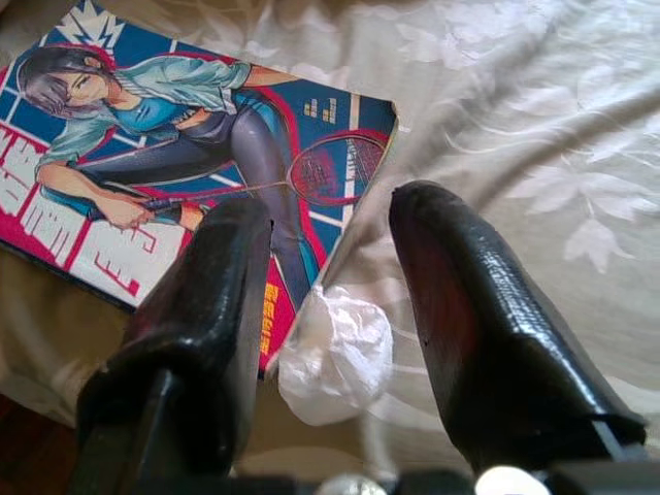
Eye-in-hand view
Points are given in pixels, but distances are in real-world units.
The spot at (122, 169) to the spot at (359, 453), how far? about 0.171 metres
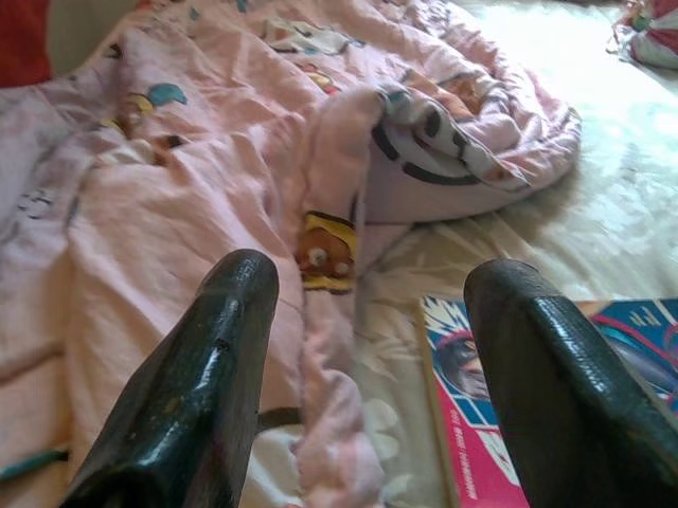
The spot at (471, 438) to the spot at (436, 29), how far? about 0.777 metres
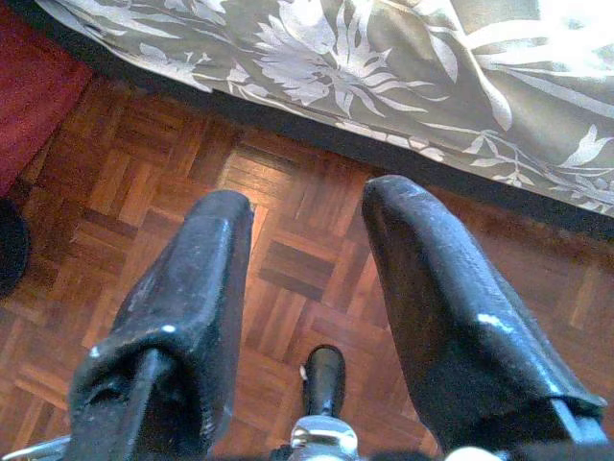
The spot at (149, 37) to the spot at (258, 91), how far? about 0.152 metres
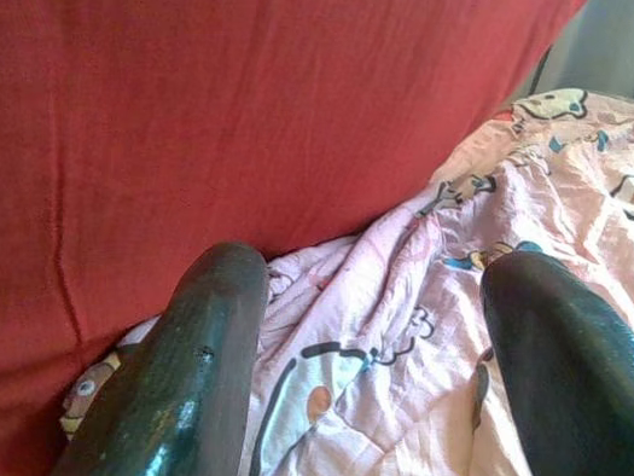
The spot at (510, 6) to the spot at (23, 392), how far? about 0.529 metres
